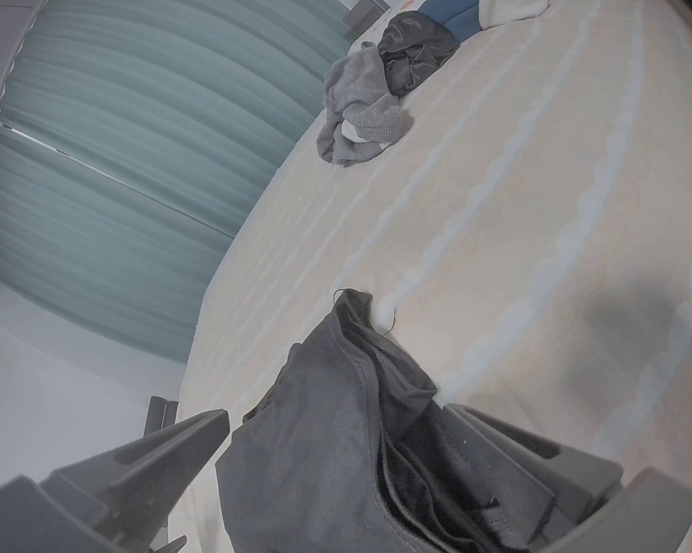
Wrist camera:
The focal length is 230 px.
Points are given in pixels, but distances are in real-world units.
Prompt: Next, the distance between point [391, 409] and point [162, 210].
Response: Roughly 177.1cm in a straight line.

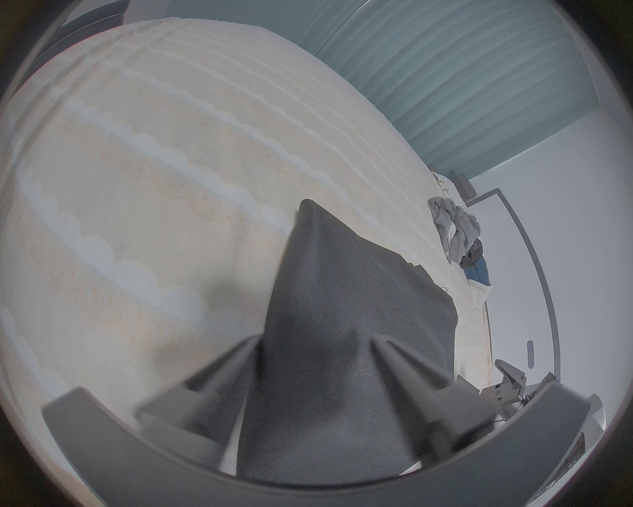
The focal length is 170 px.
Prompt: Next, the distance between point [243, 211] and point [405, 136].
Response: Roughly 163.3cm in a straight line.

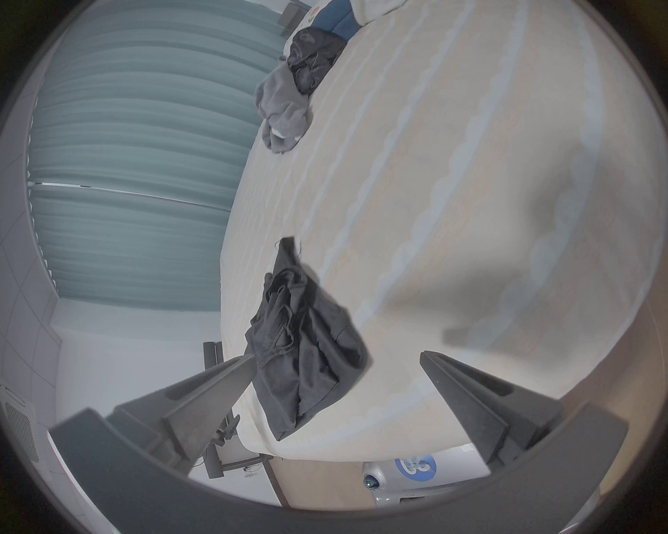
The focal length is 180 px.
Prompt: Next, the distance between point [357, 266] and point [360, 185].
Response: Roughly 8.3cm in a straight line.

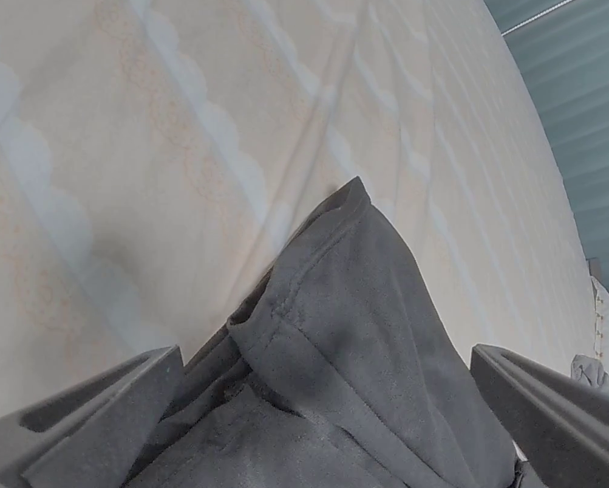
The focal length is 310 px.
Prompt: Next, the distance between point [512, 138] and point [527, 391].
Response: Roughly 60.1cm in a straight line.

